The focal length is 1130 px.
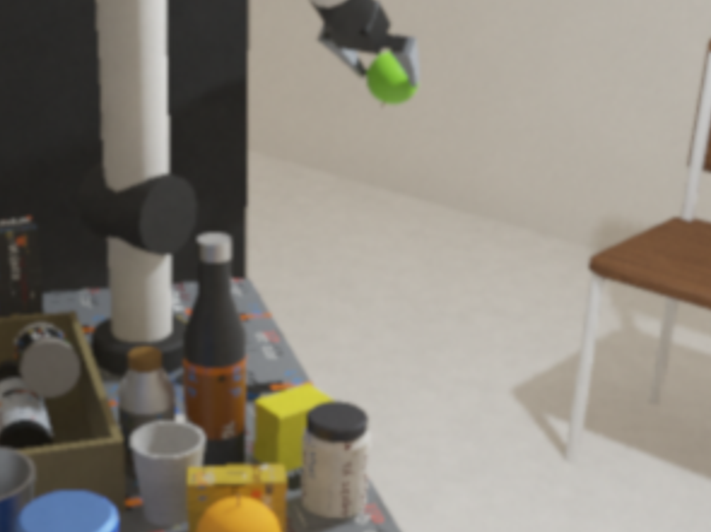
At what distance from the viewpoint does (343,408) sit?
101.8 cm

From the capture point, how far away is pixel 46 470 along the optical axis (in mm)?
966

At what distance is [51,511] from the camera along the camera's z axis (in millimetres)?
814

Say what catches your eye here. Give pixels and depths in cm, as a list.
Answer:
- bottle (46, 359): 105.9 cm
- block (283, 424): 106.4 cm

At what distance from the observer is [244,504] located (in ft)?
3.009

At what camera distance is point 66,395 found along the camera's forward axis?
1.206 m

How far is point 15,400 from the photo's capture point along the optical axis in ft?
3.510

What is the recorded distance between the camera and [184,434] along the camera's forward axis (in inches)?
39.94
